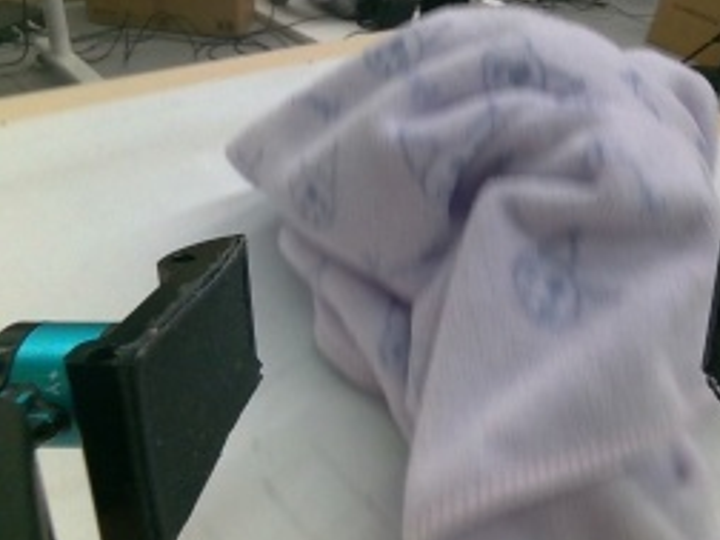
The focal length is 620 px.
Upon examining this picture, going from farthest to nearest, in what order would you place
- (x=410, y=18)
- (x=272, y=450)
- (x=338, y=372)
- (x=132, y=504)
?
(x=410, y=18)
(x=338, y=372)
(x=272, y=450)
(x=132, y=504)

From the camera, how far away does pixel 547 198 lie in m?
0.157

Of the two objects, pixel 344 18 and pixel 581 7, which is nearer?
pixel 344 18

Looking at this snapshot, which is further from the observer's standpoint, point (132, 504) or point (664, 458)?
point (664, 458)

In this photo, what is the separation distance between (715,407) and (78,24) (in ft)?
7.835

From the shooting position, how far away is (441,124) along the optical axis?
0.182 metres

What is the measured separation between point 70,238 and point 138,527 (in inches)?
8.88

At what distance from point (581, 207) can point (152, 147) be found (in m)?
0.255

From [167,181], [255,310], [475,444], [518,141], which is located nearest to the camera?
[475,444]

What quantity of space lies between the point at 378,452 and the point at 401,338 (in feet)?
0.122

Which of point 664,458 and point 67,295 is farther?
point 67,295

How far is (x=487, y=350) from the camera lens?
0.494 ft

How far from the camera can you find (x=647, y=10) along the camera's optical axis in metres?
3.193

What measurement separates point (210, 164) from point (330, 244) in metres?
0.141

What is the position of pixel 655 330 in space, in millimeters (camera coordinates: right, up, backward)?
(72, -15, -145)

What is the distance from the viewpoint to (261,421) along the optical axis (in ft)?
0.684

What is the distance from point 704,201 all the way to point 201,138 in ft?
0.893

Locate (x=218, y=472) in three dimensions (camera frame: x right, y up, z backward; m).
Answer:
(-0.042, -0.061, -0.193)

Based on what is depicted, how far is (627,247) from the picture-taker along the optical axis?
15.2 centimetres

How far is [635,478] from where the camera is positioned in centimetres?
14.3

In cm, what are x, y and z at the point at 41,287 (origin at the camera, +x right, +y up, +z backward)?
(-12.1, -0.6, -25.0)

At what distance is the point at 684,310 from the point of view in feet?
0.486

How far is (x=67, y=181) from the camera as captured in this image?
0.307 m
